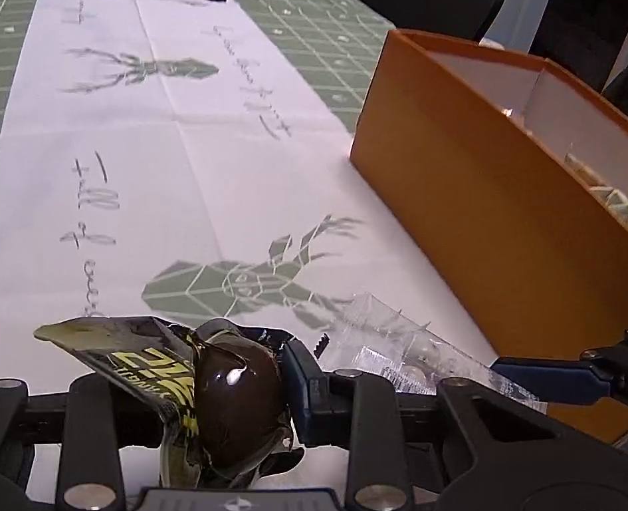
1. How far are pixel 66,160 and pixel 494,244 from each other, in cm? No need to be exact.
29 centimetres
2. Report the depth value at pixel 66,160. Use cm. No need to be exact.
31 centimetres
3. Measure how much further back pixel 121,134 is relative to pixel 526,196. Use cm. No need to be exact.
9 centimetres
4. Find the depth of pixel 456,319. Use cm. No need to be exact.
30 centimetres
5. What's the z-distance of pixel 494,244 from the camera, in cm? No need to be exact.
28 centimetres
